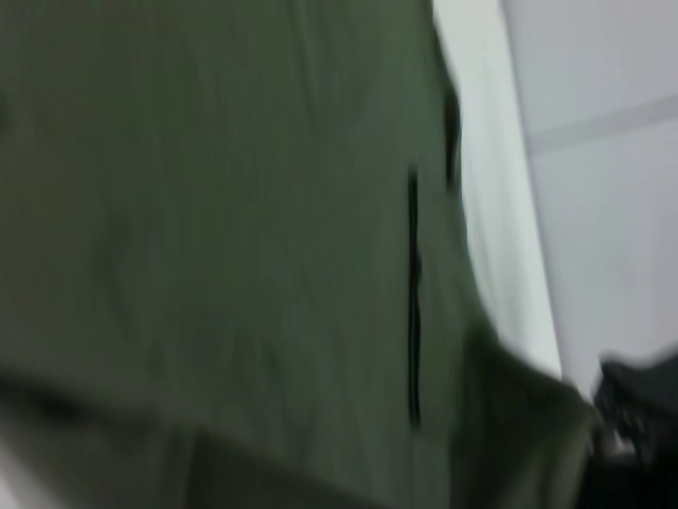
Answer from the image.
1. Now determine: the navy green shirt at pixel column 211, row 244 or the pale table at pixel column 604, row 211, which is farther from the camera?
the pale table
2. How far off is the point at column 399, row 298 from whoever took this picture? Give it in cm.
43.4 cm
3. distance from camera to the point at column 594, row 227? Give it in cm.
84.3 cm
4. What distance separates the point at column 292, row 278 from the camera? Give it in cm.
32.2 cm
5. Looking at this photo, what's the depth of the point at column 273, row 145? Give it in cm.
32.9 cm
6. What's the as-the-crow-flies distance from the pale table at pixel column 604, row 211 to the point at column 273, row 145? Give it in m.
0.635 m
